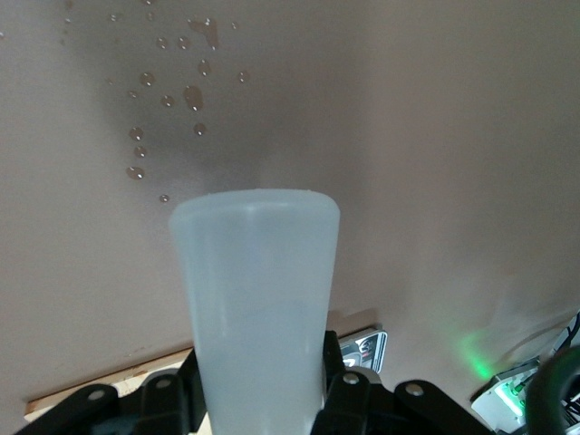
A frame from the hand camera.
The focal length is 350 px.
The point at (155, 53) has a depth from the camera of 245 mm.
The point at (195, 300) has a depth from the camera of 126 mm.
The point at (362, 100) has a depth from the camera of 321 mm.
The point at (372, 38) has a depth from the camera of 290 mm.
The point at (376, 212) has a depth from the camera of 417 mm.
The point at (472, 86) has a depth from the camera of 354 mm.
